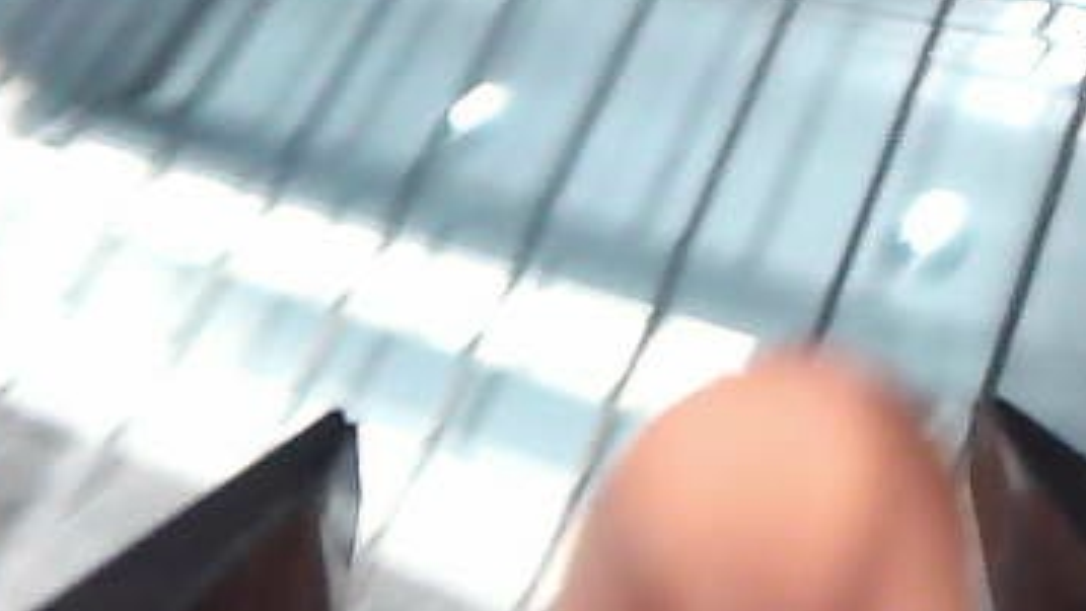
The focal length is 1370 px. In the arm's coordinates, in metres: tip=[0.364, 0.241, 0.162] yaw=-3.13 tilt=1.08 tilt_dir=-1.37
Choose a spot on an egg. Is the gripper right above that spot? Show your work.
Egg: pixel (762, 597)
Where the gripper would land: (716, 508)
Offset right in the picture ≈ 0.005 m
Offset up in the picture ≈ -0.009 m
Picture right, in the arm's axes = (cos(yaw), sin(yaw)) = (cos(-3.13), sin(-3.13)) = (-1.000, -0.012)
Picture up, in the arm's axes = (-sin(yaw), cos(yaw)) = (0.012, -1.000)
Move = offset right × picture right + offset up × picture up = 0.005 × (-1.000, -0.012) + (-0.009) × (0.012, -1.000) = (-0.005, 0.009) m
New position = tip + move = (0.364, 0.241) + (-0.005, 0.009) = (0.359, 0.250) m
Length of the move = √((-0.005)² + 0.009²) = 0.010 m
Lined up (within 0.02 m)? 0.010 < 0.02, so yes
